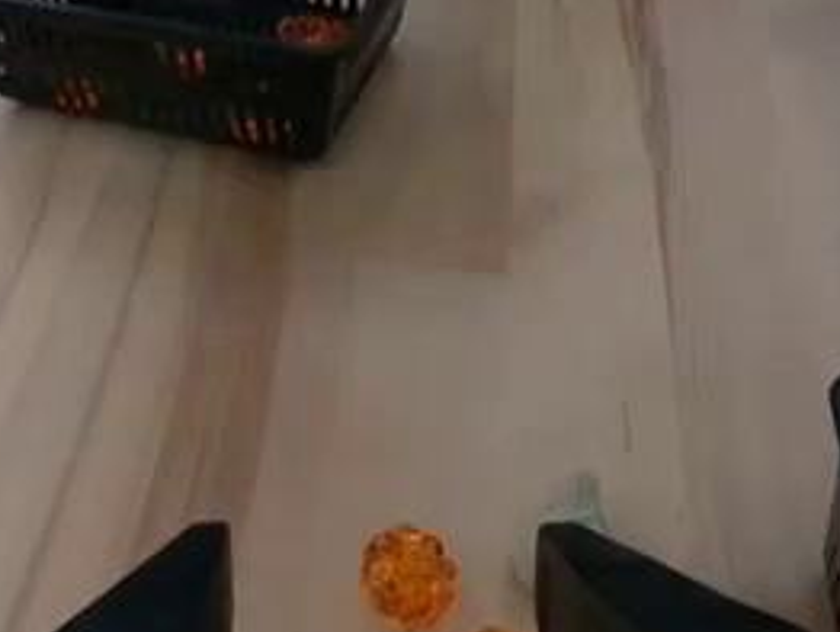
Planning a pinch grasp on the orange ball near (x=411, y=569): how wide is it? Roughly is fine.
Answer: Approximately 22 millimeters
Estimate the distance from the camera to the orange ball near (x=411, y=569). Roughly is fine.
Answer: Approximately 246 millimeters
